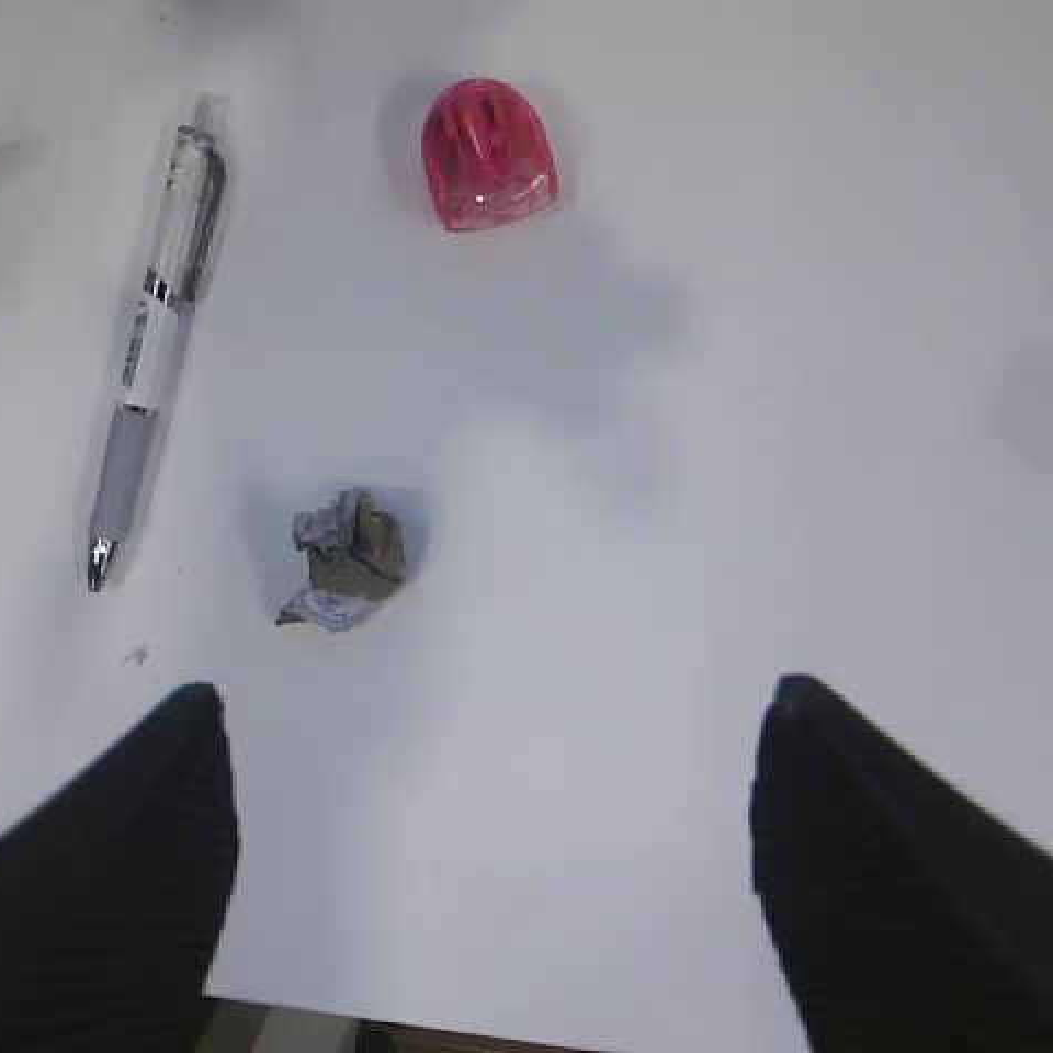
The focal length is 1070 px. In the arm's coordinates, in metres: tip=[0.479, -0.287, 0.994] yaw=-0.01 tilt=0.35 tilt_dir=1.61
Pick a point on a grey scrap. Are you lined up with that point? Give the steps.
Grey scrap: pixel (349, 538)
Going straight down, the gripper lands at: (487, 514)
Offset right in the picture ~ -0.039 m
Offset up in the picture ~ -0.004 m
Picture right, in the arm's axes = (cos(yaw), sin(yaw)) = (cos(-0.01), sin(-0.01)) = (1.000, -0.010)
Picture up, in the arm's axes = (-sin(yaw), cos(yaw)) = (0.010, 1.000)
Move = offset right * picture right + offset up * picture up = -0.039 * (1.000, -0.010) + (-0.004) * (0.010, 1.000) = (-0.039, -0.004) m
Goal = tip + move = (0.479, -0.287) + (-0.039, -0.004) = (0.440, -0.291) m
Length of the move = sqrt((-0.039)**2 + (-0.004)**2) = 0.039 m
Lined up (within 0.02 m)? 0.039 >= 0.02, so no
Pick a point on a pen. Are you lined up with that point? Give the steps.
Pen: pixel (194, 191)
Going straight down, the gripper lands at: (487, 514)
Offset right in the picture ~ -0.086 m
Offset up in the picture ~ 0.096 m
Picture right, in the arm's axes = (cos(yaw), sin(yaw)) = (cos(-0.01), sin(-0.01)) = (1.000, -0.010)
Picture up, in the arm's axes = (-sin(yaw), cos(yaw)) = (0.010, 1.000)
Move = offset right * picture right + offset up * picture up = -0.086 * (1.000, -0.010) + 0.096 * (0.010, 1.000) = (-0.085, 0.097) m
Goal = tip + move = (0.479, -0.287) + (-0.085, 0.097) = (0.394, -0.190) m
Length of the move = sqrt((-0.085)**2 + 0.097**2) = 0.129 m
Lined up (within 0.02 m)? 0.129 >= 0.02, so no
